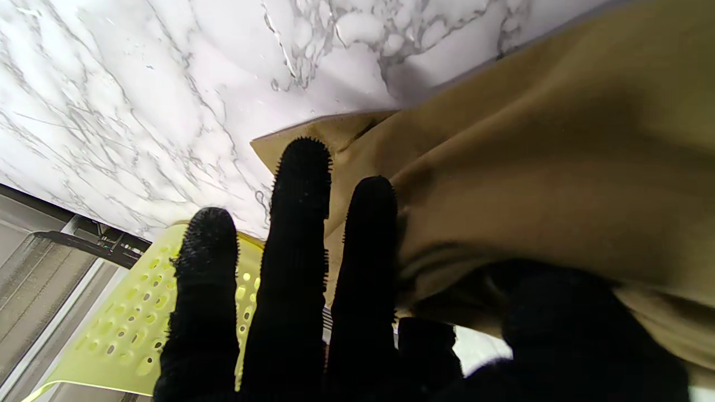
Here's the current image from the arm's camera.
How far is the spot at 89,25 from me, looking through this camera? Round it. Tell me briefly.
Roughly 17 centimetres.
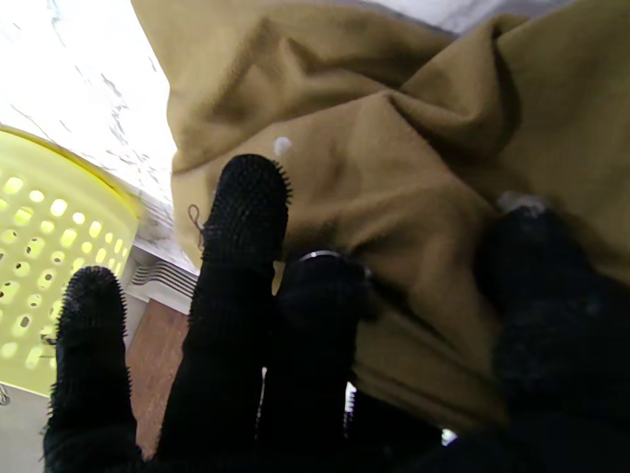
How far is the spot at 615,159 from me, looking through this camera? Round it. Tell me briefly.
Roughly 9 centimetres.
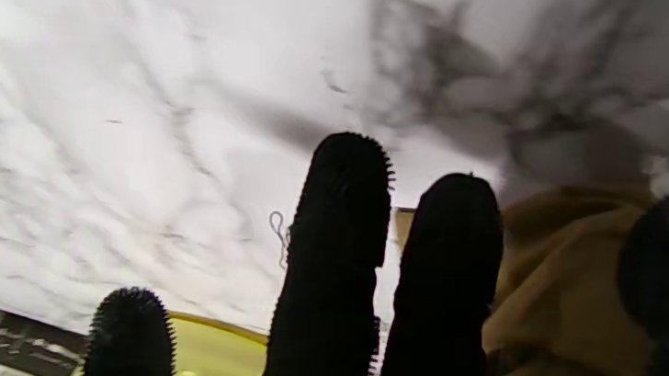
How far is the spot at 414,109 from me, looking through this camera? Round it. Tell me briefly.
Roughly 15 centimetres.
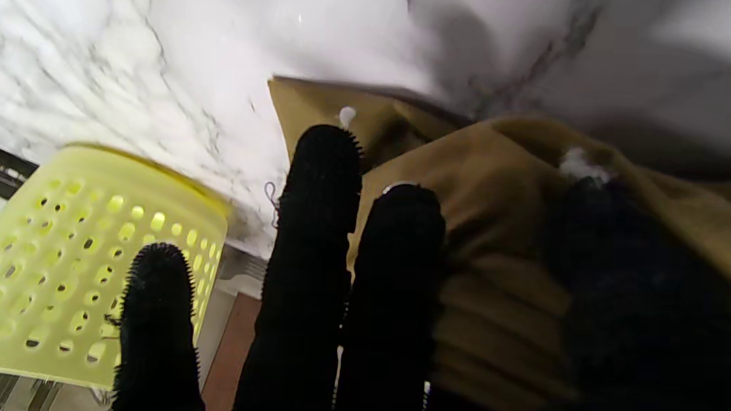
How far is the spot at 219,16 from me, looking through this camera? Round it. Tell me briefly.
Roughly 16 centimetres.
